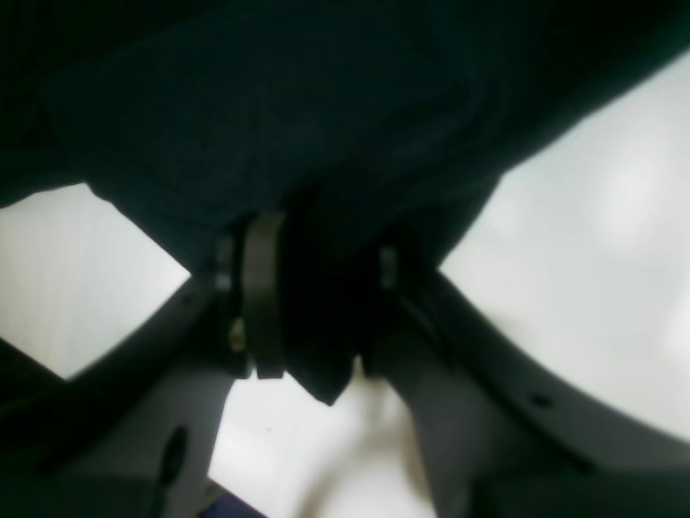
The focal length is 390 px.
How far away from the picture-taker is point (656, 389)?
0.358 ft

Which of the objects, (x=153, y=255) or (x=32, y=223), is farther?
(x=32, y=223)

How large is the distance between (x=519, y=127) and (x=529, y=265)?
0.04 meters

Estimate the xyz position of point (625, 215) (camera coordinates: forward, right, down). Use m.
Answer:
(0.110, 0.075, -0.012)

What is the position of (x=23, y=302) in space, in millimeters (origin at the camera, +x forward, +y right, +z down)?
(269, -233, 31)

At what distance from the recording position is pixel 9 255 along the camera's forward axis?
27.9 centimetres

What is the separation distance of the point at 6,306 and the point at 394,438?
312 millimetres

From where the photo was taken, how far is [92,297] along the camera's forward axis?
0.740 feet

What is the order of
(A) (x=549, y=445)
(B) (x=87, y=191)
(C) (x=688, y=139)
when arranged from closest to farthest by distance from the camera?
(A) (x=549, y=445)
(C) (x=688, y=139)
(B) (x=87, y=191)

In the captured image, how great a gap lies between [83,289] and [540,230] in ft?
0.80

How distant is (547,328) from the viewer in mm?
120

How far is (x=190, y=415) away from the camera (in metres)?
0.07

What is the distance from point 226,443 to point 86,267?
140 mm

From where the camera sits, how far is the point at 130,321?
0.21 metres

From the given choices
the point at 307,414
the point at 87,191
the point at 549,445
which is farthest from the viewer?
the point at 87,191

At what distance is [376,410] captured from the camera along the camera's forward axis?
0.14 meters

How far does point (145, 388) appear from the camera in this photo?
0.06 meters

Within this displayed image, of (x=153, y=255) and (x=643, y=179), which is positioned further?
(x=153, y=255)

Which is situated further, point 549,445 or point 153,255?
point 153,255

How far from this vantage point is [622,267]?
4.37 inches

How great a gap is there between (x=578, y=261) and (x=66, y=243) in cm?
27.2

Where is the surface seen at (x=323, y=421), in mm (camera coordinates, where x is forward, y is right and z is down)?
(152, -9, 63)
